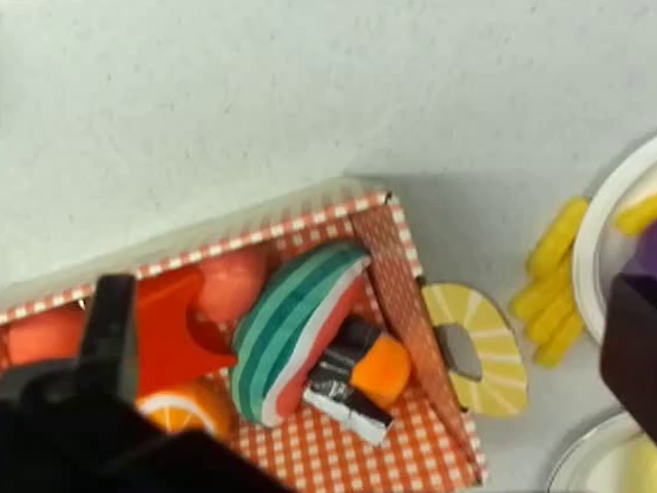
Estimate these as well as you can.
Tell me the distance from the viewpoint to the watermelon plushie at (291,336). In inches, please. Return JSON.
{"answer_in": 19.3}
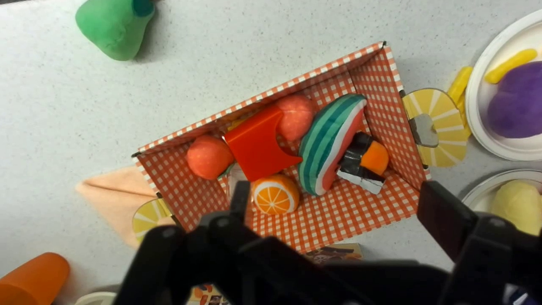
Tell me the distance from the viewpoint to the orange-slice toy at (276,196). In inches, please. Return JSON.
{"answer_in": 15.1}
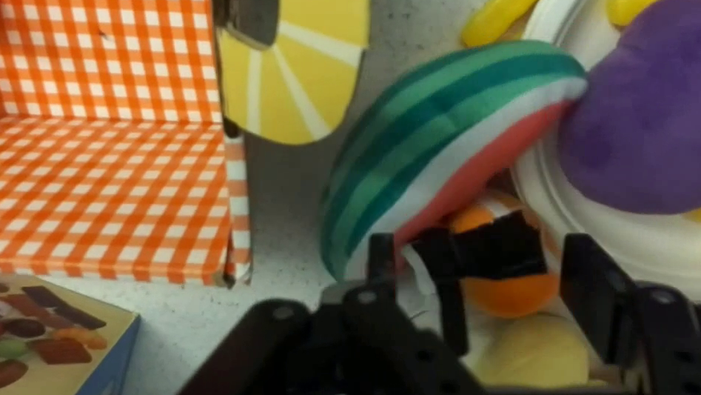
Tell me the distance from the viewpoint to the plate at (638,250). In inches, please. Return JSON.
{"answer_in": 9.4}
